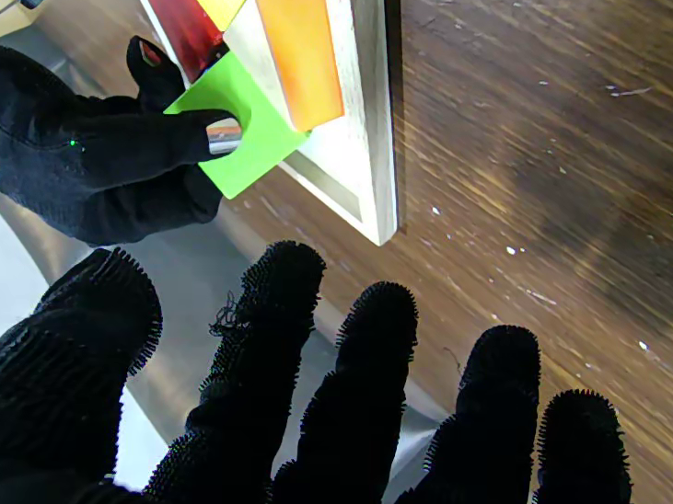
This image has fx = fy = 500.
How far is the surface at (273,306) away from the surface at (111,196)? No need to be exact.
Roughly 15 cm.
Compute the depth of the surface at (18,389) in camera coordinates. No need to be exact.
Roughly 6 cm.
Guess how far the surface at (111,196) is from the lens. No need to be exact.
Roughly 23 cm.
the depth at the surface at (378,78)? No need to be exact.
Roughly 15 cm.
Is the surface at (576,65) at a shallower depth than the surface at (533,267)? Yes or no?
Yes.
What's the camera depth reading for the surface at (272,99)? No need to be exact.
Roughly 22 cm.
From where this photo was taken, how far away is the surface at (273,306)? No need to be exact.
Roughly 11 cm.
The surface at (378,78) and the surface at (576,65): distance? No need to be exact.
Roughly 6 cm.
